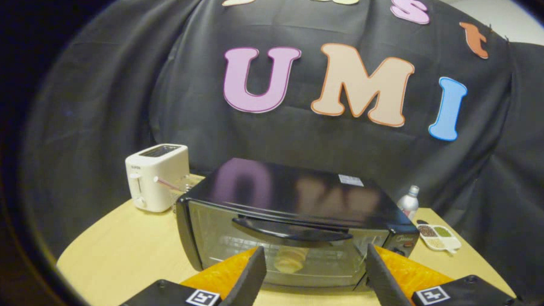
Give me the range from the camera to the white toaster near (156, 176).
I'd estimate 0.449 meters.
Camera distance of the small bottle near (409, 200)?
Close to 0.413 meters.
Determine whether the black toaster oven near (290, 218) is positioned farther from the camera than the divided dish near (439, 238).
No
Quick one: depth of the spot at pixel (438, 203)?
Around 0.653 meters.
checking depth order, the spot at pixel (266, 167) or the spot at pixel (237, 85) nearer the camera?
The spot at pixel (266, 167), I think.
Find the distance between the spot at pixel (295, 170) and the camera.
Estimated at 0.394 meters.
